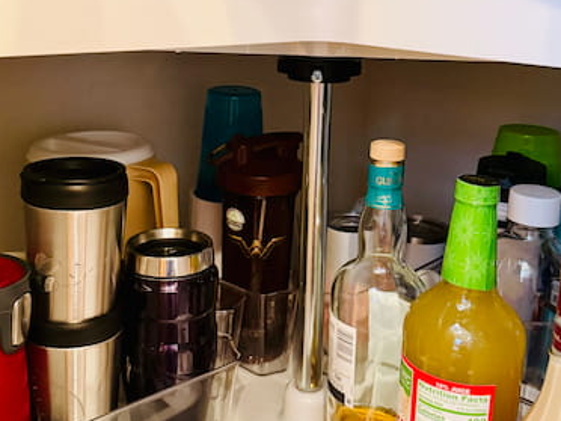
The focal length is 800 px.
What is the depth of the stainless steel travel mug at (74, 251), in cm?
70.3
